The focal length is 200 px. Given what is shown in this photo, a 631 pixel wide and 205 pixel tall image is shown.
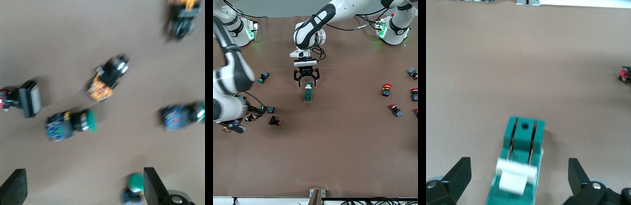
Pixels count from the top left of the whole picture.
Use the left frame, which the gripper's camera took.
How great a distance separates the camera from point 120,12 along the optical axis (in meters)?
0.28

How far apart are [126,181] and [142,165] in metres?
0.05

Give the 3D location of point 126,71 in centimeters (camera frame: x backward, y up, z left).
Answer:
(-32.3, 5.0, -3.9)

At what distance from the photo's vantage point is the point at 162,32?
304 mm

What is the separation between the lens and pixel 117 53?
0.31 metres

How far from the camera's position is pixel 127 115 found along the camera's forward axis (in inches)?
14.13

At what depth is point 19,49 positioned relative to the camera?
0.28 metres

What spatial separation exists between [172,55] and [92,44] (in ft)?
0.43

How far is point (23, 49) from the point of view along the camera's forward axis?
285mm

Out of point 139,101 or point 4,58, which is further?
point 139,101

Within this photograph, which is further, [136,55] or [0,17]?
[136,55]

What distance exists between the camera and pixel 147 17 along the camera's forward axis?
29.1 cm

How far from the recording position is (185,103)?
1.199ft

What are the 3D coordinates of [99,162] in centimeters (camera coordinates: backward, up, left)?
(-39.7, -12.0, 0.7)

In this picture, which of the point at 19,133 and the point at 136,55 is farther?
the point at 19,133

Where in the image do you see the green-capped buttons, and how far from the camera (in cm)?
(69, 123), 31.7 cm

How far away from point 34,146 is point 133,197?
22.9 cm

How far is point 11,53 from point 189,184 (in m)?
0.46
